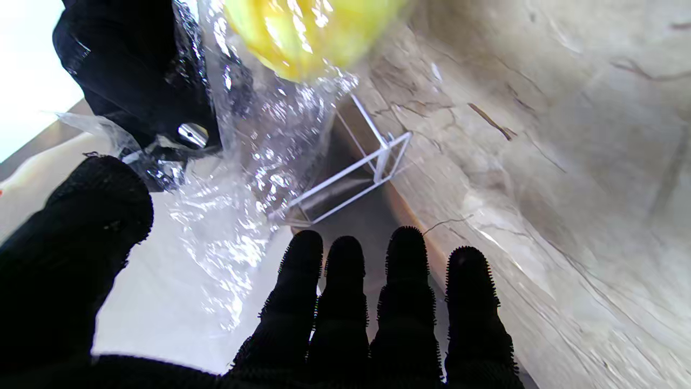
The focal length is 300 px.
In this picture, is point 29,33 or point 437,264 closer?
point 437,264

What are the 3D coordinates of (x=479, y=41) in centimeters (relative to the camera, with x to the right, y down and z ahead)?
(6.9, -7.8, 14.1)

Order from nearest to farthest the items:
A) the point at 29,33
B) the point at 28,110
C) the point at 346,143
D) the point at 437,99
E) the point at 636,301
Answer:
the point at 636,301 < the point at 437,99 < the point at 346,143 < the point at 29,33 < the point at 28,110

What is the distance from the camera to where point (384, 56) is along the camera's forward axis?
0.859 feet

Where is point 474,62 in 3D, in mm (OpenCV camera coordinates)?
(71, -74, 153)

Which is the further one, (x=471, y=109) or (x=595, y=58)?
(x=471, y=109)

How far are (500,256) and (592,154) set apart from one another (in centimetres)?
17.5

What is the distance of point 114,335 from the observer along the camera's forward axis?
564 mm

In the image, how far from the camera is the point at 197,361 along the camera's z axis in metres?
0.51

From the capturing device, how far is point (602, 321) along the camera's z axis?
0.557 feet

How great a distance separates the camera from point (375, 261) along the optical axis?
0.52 metres

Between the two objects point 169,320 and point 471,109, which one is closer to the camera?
point 471,109

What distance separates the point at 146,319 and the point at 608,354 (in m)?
0.67

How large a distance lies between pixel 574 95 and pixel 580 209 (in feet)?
0.19

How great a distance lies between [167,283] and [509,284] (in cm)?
59.3

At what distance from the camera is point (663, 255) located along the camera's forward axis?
0.11 metres

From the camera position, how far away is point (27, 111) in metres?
0.92

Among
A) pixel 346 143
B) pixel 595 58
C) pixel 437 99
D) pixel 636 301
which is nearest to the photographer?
pixel 595 58

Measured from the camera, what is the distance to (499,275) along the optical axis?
306 mm

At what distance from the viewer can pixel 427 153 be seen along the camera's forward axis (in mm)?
297

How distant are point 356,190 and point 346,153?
0.10m

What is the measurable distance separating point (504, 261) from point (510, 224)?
0.08 meters

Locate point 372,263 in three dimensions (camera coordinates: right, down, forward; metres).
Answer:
(0.061, 0.102, 0.516)
